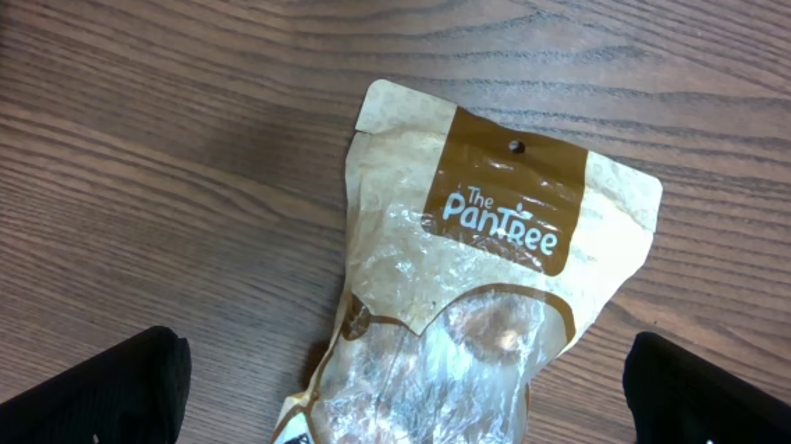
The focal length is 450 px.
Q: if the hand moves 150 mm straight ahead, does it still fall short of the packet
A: no
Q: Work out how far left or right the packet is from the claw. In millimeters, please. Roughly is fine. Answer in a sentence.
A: I'd say 48 mm right.
